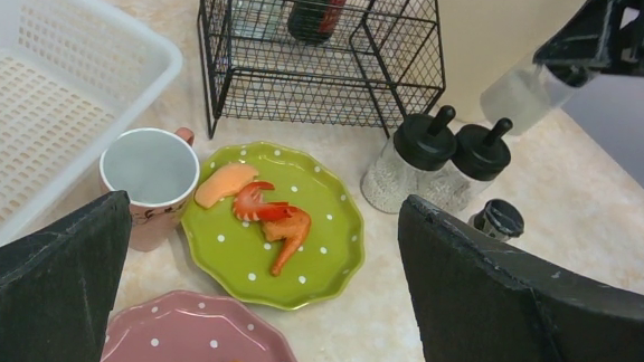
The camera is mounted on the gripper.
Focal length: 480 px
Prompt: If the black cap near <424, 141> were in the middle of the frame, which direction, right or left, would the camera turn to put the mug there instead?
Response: left

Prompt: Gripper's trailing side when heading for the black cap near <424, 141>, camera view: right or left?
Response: left

